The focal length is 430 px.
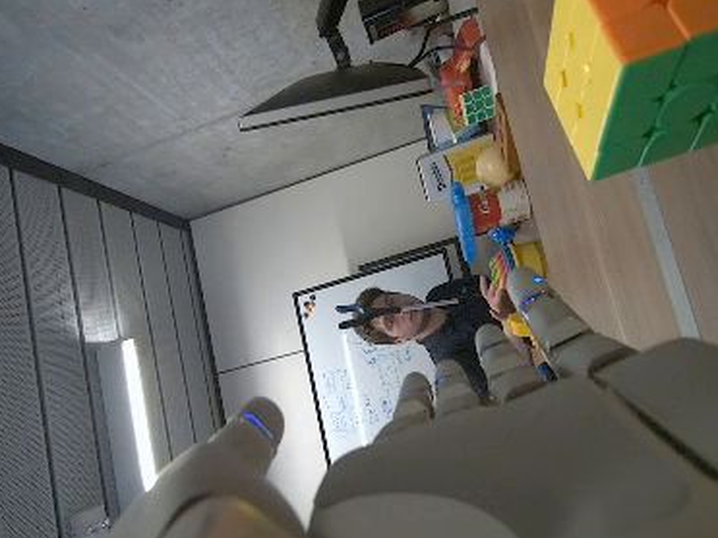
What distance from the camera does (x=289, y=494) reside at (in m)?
2.227

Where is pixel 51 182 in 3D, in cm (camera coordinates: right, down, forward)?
(-123.2, -31.1, 176.3)

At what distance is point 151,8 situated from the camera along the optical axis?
1244 mm

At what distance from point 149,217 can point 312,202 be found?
857 mm

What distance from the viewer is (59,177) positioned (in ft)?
5.914

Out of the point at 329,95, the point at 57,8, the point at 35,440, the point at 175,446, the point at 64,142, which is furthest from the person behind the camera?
the point at 175,446

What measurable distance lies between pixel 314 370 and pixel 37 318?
1.097m

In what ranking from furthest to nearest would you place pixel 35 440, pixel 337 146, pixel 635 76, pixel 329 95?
pixel 337 146, pixel 35 440, pixel 329 95, pixel 635 76

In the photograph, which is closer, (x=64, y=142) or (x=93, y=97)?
(x=93, y=97)

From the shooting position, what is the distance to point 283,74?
1.625 m

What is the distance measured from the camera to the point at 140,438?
163.8 cm

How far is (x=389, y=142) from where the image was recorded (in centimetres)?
233.6

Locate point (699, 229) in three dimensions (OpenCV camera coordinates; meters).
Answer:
(0.164, -0.017, 0.206)

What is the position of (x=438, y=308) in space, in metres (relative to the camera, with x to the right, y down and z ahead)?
(0.265, 0.125, 1.416)

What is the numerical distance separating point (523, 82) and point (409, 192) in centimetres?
197.5

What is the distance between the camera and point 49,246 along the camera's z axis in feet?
5.464

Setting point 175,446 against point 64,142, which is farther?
point 175,446

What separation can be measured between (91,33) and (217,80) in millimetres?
396

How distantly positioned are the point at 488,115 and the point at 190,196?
1.868 meters

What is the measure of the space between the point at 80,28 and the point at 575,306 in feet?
4.694

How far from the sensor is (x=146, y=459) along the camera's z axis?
1627 mm

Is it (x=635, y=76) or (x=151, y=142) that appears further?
(x=151, y=142)

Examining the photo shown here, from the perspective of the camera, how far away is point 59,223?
173.7 cm
